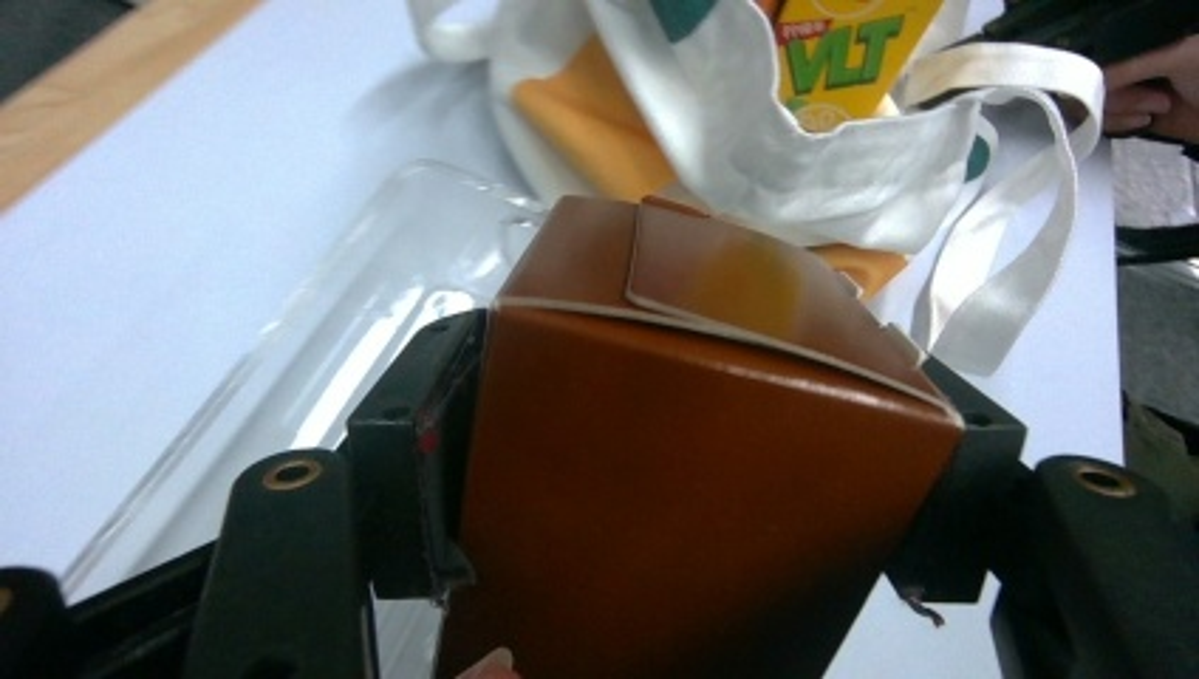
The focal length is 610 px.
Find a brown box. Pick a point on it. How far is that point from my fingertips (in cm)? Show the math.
Where the fingertips would meet: pixel (655, 375), depth ~ 11.2 cm
Brown box: pixel (716, 428), depth ~ 7.1 cm
Forward = object depth - fingertip depth = 7.1 - 11.2 = -4.1 cm
Right of the fingertips ~ 0.3 cm
Down from the fingertips ~ 0.4 cm
Distance = sqrt(forward**2 + right**2 + down**2) = sqrt((-4.1)**2 + 0.3**2 + 0.4**2) = 4.1 cm
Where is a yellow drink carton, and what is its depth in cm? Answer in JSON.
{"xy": [846, 41], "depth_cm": 28.6}
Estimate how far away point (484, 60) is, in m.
0.352
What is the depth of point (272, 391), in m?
0.244
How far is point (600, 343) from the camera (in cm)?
6.9
